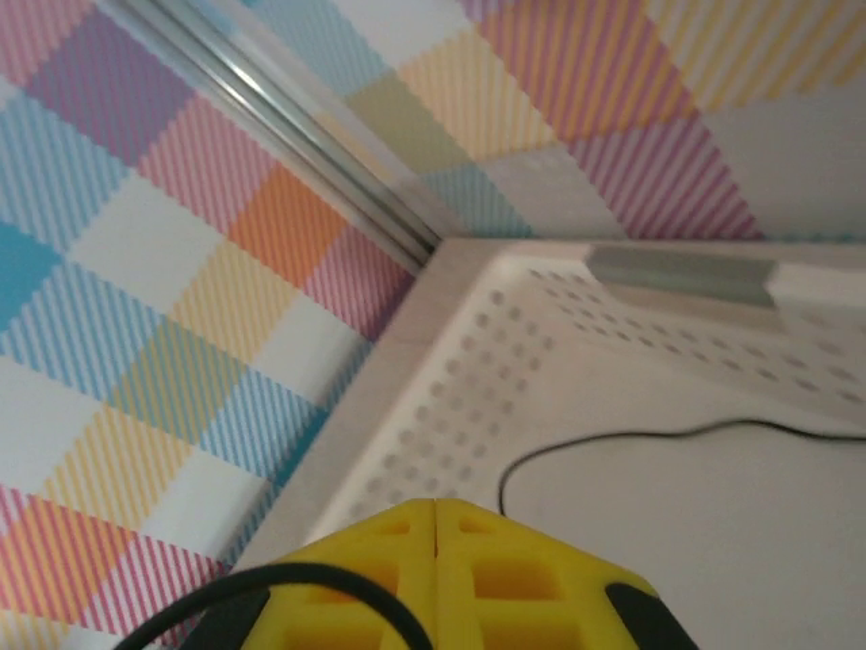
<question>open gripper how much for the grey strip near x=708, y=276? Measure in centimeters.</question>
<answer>Around 1.5 centimeters, I'd say.</answer>
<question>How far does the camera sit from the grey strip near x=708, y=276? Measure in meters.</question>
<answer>0.191 meters or so.</answer>
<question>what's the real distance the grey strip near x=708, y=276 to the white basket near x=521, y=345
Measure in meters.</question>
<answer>Approximately 0.125 meters.</answer>
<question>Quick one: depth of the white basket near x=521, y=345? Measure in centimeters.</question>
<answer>Somewhere near 30.2 centimeters.</answer>
